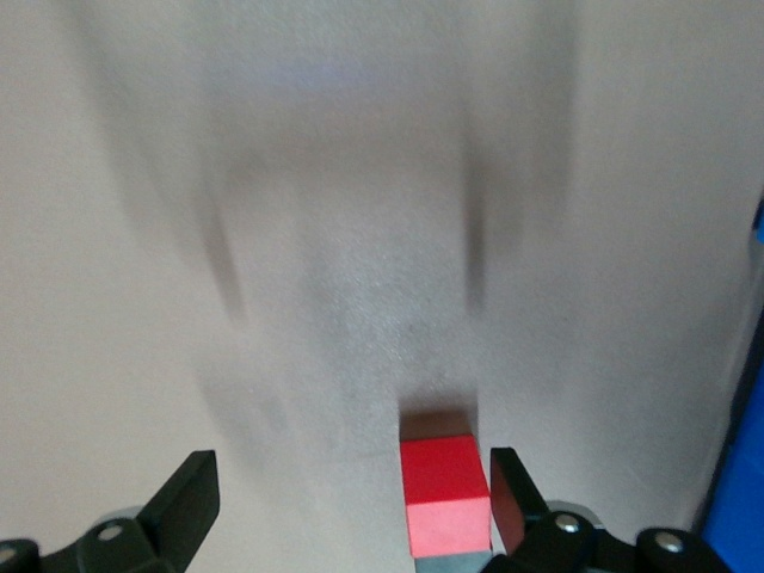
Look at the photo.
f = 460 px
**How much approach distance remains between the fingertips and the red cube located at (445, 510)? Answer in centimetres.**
1.6 cm

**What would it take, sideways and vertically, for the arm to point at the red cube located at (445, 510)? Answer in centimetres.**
right by 3.5 cm, down by 3.1 cm

